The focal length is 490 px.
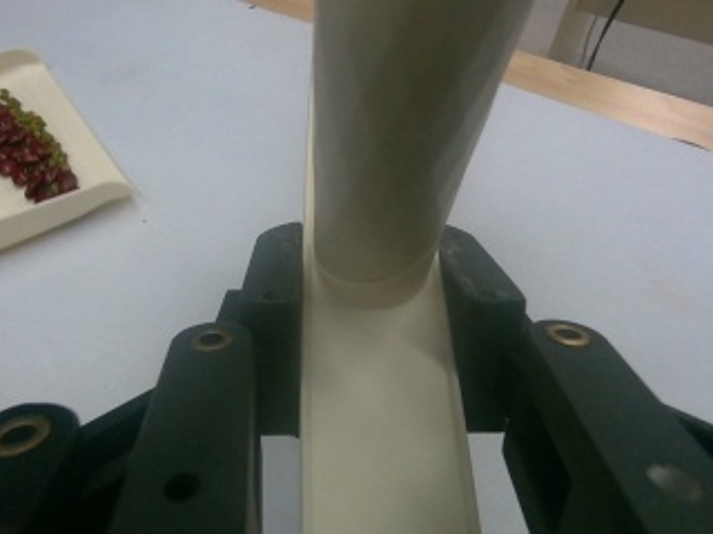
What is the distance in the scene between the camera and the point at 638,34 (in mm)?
1236

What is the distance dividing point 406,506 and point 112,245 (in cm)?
20.6

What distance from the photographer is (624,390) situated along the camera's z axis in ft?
0.210

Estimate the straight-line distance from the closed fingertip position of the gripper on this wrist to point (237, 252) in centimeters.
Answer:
13.2

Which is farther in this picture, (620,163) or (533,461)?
(620,163)

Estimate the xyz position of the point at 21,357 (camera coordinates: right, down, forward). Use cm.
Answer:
(-13.5, 3.6, 18.6)

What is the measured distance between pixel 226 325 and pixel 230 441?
0.081 feet

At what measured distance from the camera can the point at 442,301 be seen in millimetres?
90

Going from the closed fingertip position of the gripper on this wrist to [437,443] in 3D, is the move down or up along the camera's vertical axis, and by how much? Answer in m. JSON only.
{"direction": "down", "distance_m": 0.020}

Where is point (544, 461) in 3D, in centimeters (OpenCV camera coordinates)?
(2.6, 2.7, 6.9)

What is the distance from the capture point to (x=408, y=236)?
8.2 centimetres

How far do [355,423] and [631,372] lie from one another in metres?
0.040

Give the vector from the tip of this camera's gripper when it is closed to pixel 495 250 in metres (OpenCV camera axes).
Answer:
(0.066, -0.015, 0.130)

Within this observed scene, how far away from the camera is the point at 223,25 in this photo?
15.05 inches

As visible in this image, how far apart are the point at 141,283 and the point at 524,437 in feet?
0.608

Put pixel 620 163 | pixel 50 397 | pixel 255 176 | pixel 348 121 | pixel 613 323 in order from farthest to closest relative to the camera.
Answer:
1. pixel 620 163
2. pixel 255 176
3. pixel 613 323
4. pixel 50 397
5. pixel 348 121

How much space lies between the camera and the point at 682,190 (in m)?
0.285

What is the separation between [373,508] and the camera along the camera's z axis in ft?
0.224

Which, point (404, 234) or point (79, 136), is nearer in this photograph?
point (404, 234)

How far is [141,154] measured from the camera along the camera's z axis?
0.892ft

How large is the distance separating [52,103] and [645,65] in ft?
6.748

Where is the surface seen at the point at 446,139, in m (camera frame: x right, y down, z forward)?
(0.012, -0.018, 0.067)

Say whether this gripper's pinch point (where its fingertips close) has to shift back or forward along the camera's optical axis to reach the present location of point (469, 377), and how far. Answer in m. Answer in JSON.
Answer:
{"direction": "back", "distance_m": 0.029}

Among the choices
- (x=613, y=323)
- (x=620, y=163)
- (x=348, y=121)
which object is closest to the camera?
(x=348, y=121)

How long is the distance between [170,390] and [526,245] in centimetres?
21.6

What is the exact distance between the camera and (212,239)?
23.4 centimetres
